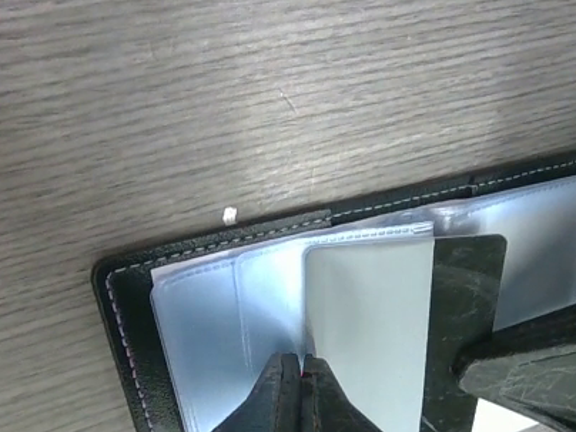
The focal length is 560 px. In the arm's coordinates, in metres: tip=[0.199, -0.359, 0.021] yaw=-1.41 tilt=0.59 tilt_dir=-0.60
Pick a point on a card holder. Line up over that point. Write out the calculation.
Card holder: pixel (120, 275)
Going straight down, the gripper lands at: (285, 352)
Error right in the image ≈ -0.041 m
Error up in the image ≈ 0.032 m
Image right, in the arm's axes = (cos(yaw), sin(yaw)) = (cos(-1.41), sin(-1.41)) = (0.160, -0.987)
Image up, in the arm's axes = (-sin(yaw), cos(yaw)) = (0.987, 0.160)
Move = error right · image right + error up · image up = -0.041 · (0.160, -0.987) + 0.032 · (0.987, 0.160) = (0.025, 0.046) m
New position = tip + move = (0.199, -0.359) + (0.025, 0.046) = (0.224, -0.313) m
Length of the move = √(0.025² + 0.046²) = 0.052 m
Lined up before moving (within 0.02 m)? 0.052 ≥ 0.02, so no
